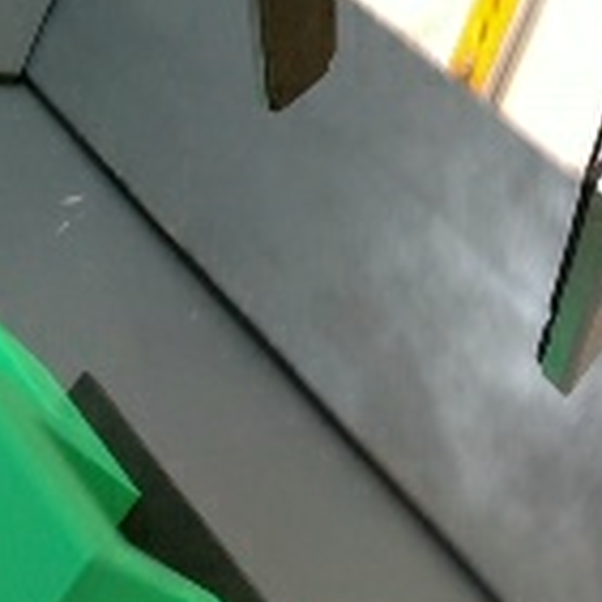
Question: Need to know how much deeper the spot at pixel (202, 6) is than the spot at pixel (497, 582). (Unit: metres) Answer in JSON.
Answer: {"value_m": 0.182}

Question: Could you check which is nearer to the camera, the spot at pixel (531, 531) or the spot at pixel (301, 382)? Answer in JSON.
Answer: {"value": "spot at pixel (531, 531)"}

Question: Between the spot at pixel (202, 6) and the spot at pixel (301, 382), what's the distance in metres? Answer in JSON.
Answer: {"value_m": 0.249}

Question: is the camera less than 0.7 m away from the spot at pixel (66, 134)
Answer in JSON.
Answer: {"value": true}

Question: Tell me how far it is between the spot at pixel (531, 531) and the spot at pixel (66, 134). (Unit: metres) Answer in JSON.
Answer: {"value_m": 0.376}

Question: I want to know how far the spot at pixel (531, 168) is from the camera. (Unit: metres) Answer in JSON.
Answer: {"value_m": 0.430}

